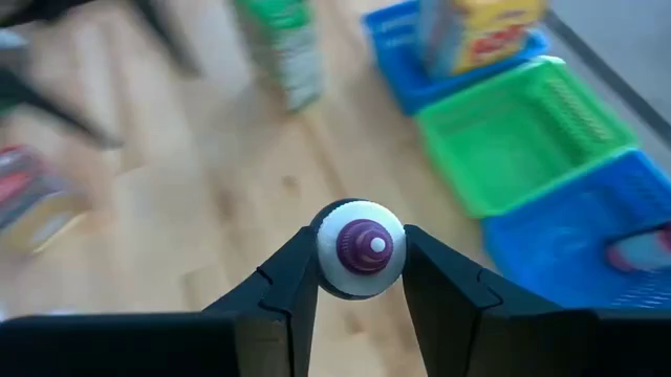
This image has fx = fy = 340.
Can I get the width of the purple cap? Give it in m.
0.015 m.
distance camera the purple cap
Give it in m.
0.090 m.
